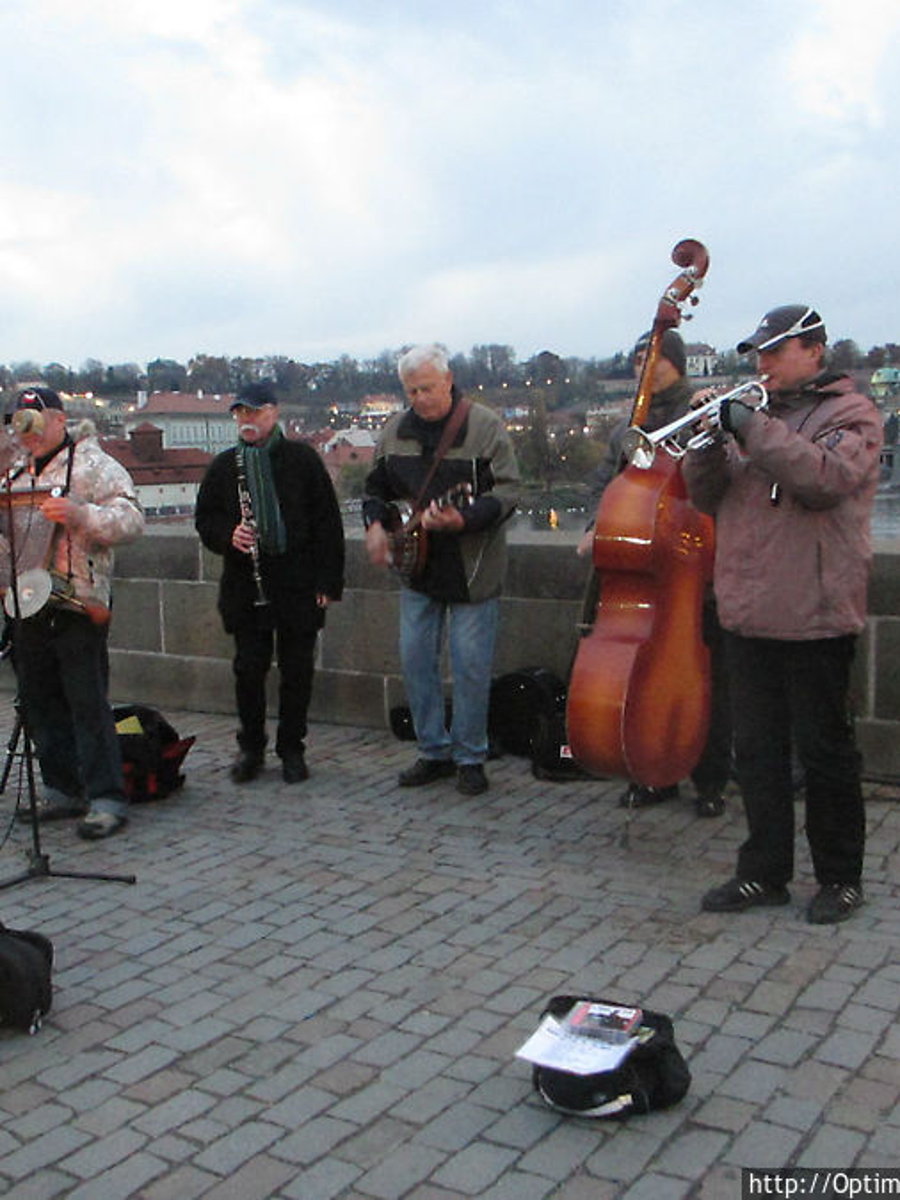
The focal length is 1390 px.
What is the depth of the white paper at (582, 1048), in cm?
343.8
